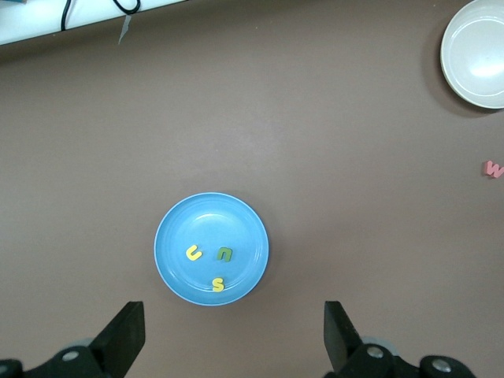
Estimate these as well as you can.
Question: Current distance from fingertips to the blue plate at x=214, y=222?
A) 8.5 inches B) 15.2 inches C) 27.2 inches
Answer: B

